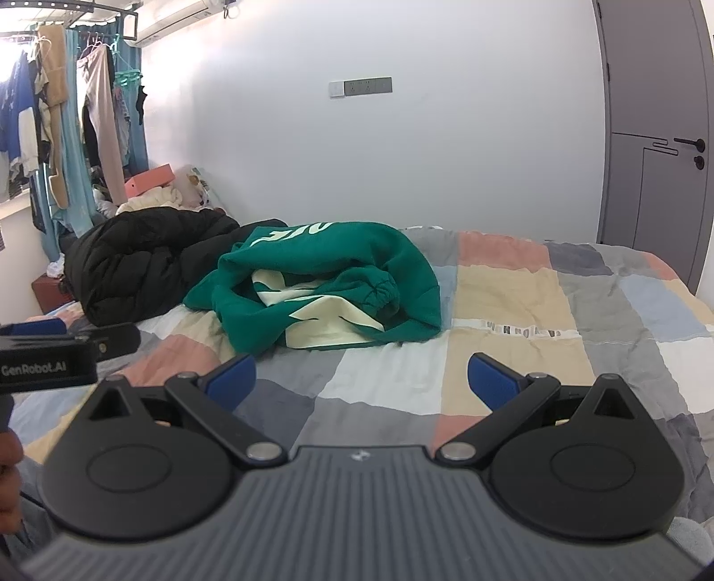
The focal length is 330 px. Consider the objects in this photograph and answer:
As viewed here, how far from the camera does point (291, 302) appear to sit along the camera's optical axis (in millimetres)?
501

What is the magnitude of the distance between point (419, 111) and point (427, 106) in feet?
0.175

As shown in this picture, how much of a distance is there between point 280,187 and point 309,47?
0.877 m

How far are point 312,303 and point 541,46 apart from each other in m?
1.951

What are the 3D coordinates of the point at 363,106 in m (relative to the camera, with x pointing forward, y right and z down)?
(1.659, 0.027, -0.954)

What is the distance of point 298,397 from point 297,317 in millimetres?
123

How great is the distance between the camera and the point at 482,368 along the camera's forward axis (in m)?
0.121

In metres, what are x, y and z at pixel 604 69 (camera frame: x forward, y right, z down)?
(1.249, 1.471, -1.248)

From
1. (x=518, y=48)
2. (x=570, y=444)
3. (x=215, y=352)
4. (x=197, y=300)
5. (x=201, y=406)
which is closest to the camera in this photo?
(x=570, y=444)

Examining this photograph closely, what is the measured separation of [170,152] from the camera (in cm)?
192.2

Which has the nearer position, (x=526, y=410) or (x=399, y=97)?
(x=526, y=410)

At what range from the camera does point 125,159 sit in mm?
1559

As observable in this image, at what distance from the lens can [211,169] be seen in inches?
76.04

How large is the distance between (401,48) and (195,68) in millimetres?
1333

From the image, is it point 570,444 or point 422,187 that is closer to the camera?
point 570,444

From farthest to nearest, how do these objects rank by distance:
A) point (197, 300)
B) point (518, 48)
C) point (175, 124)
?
point (175, 124) > point (518, 48) > point (197, 300)

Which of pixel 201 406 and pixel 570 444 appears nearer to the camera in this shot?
pixel 570 444

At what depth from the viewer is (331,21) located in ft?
4.813

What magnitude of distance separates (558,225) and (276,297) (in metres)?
1.825

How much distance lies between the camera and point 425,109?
5.308 ft

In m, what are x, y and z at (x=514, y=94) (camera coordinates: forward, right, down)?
(1.488, 0.871, -1.026)

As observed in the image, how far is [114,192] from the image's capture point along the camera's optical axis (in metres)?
1.287

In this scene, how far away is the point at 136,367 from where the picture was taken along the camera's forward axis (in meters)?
0.483
